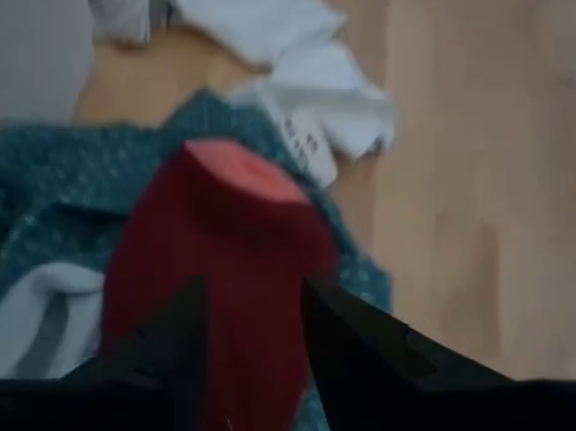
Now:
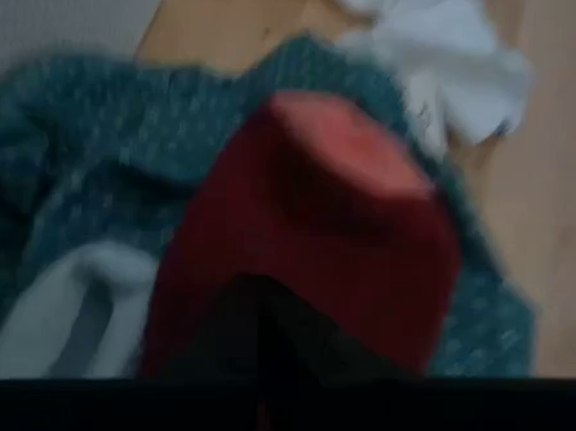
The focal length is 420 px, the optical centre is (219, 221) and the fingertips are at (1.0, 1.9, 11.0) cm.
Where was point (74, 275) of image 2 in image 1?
[35, 290]
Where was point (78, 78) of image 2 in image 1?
[23, 145]
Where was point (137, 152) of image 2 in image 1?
[77, 195]
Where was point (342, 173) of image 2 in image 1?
[241, 191]
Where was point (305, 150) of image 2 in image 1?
[212, 177]
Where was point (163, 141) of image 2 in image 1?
[98, 184]
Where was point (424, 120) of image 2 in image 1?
[312, 145]
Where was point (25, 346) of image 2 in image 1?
[1, 348]
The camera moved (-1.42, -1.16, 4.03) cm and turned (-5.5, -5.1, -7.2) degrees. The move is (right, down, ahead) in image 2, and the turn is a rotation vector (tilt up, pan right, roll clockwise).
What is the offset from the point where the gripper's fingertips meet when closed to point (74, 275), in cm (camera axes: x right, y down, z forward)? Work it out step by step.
In image 1: (35, 290)
Lens distortion: small
Without the rotation = (35, 290) rotated by (5.5, 5.1, 7.2) degrees = (75, 227)
Disparity in y = 227 - 275 = -48 px
Pixels from centre = 227 - 221 = 6 px
Depth = (focal length * move down - pixels from centre * move ahead) / disparity = (420 * (-1.16) - 6 * 4.03) / (-48) = (-487.2 - 24.18) / (-48) = -511.38 / (-48) = 10.7 cm
Right of the camera = (x - centre x) * depth / focal length = (74 - 219) * 10.7 / 420 = -3.7 cm
Down from the camera = (y - centre y) * depth / focal length = (275 - 221) * 10.7 / 420 = 1.4 cm
Offset = (right, down, depth) - fingertips = (-3.7, 1.4, 10.7) - (1.0, 1.9, 11.0) = (-4.7, -0.5, -0.3) cm
Between the fingers? maybe
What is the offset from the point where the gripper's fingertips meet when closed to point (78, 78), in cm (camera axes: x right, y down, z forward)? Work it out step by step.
In image 1: (23, 145)
Lens distortion: small
Without the rotation = (23, 145) rotated by (5.5, 5.1, 7.2) degrees = (76, 84)
Disparity in y = 84 - 78 = 6 px, too small to triangulate
Depth: about 13.3 cm
Right of the camera = (x - centre x) * depth / focal length = (78 - 219) * 13.3 / 420 = -4.5 cm
Down from the camera = (y - centre y) * depth / focal length = (78 - 221) * 13.3 / 420 = -4.5 cm
Offset = (right, down, depth) - fingertips = (-4.5, -4.5, 13.3) - (1.0, 1.9, 11.0) = (-5.5, -6.4, 2.3) cm
Between the fingers? no
